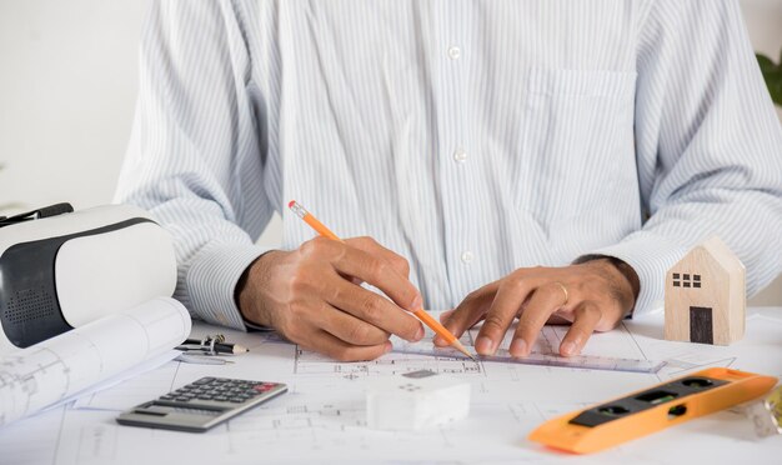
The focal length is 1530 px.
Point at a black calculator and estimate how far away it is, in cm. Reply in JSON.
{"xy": [201, 404], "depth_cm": 110.7}
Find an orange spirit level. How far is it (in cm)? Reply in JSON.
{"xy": [652, 410], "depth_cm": 105.5}
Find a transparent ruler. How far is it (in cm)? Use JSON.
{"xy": [536, 358], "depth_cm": 126.8}
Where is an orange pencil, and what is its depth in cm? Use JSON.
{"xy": [417, 313], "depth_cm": 129.8}
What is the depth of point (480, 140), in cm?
161.0
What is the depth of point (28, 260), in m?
1.187
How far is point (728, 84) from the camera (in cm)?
162.9
